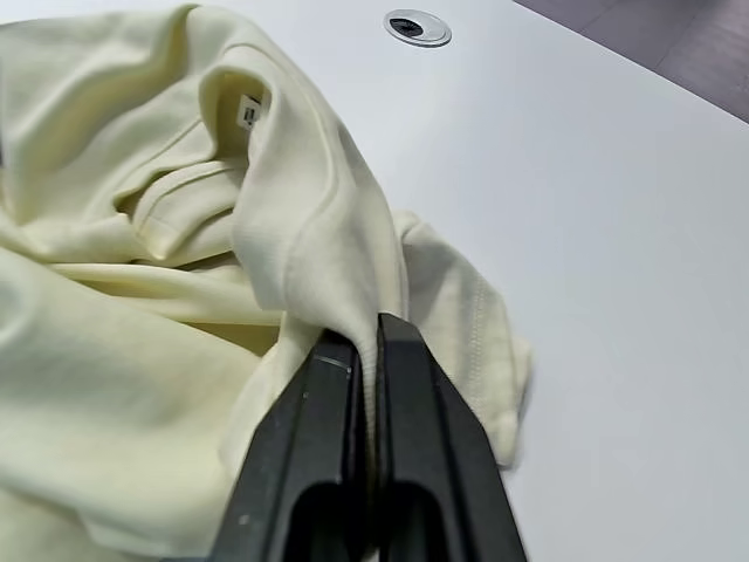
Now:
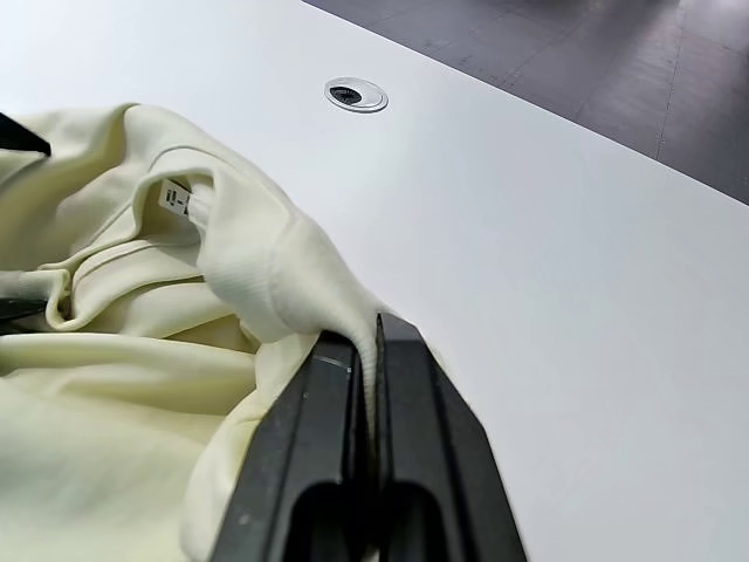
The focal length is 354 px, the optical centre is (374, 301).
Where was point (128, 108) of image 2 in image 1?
[190, 10]
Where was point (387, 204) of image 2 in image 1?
[446, 144]
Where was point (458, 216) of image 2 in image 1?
[521, 162]
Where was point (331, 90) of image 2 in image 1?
[391, 21]
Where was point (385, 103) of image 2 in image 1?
[448, 38]
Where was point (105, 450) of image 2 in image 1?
[165, 348]
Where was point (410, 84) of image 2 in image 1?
[476, 20]
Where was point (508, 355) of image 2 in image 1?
[566, 308]
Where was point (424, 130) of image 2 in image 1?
[489, 69]
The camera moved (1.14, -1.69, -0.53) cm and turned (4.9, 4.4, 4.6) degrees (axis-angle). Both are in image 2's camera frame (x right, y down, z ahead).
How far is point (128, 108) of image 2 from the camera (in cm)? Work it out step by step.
In image 1: (190, 10)
Lens distortion: small
With the camera's turn undone = (190, 10) rotated by (-4.9, -4.4, -4.6) degrees = (145, 62)
Parallax in y = 62 - 108 = -46 px
Pixels from centre = 62 - 301 = -239 px
Depth = (focal length · move down - pixels from centre · move ahead) / parallax = (354 · (-1.69) - (-239) · (-0.53)) / (-46) = (-598.26 - 126.67) / (-46) = -724.93 / (-46) = 15.8 cm
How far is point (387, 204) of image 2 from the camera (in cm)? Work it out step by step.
In image 1: (446, 144)
Lens distortion: small
With the camera's turn undone = (446, 144) rotated by (-4.9, -4.4, -4.6) degrees = (405, 177)
Parallax in y = 177 - 204 = -27 px
Pixels from centre = 177 - 301 = -124 px
Depth = (focal length · move down - pixels from centre · move ahead) / parallax = (354 · (-1.69) - (-124) · (-0.53)) / (-27) = (-598.26 - 65.72) / (-27) = -663.98 / (-27) = 24.6 cm
